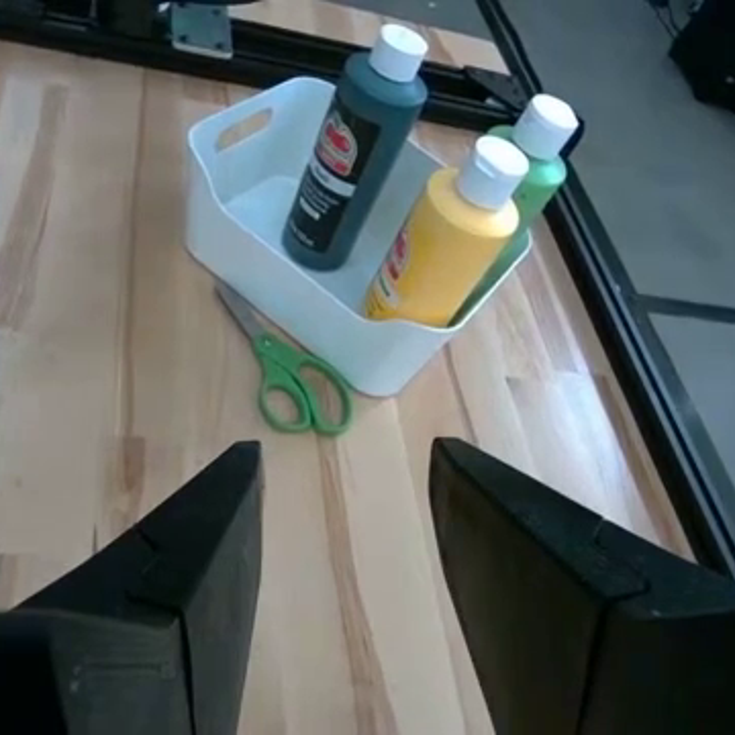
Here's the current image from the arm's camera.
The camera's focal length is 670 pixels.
What is the up/down distance the TCP must travel in the tool frame to align with the yellow bottle at pixel <460, 225>?
Answer: up 8 mm
What is the up/down distance the TCP must travel in the tool frame to align with the green bottle at pixel <542, 131>?
(1) down 49 mm
(2) up 49 mm
Answer: 2
What is the up/down distance the TCP must travel in the tool frame to align with the dark grey bottle at pixel <378, 99>?
(1) up 65 mm
(2) down 65 mm
Answer: 1
What is the up/down distance the TCP must travel in the tool frame to align with the white bin at pixel <243, 182>?
Answer: up 12 mm
